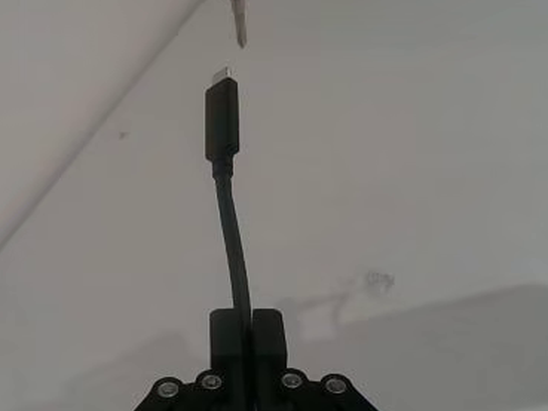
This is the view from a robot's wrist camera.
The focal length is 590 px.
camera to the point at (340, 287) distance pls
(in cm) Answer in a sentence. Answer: It's 35.1 cm away.
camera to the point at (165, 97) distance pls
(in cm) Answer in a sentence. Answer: It's 56.8 cm away.
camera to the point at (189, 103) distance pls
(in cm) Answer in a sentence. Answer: It's 54.7 cm away.
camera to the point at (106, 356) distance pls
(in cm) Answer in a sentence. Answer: It's 35.9 cm away.
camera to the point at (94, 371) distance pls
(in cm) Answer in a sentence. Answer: It's 35.4 cm away.
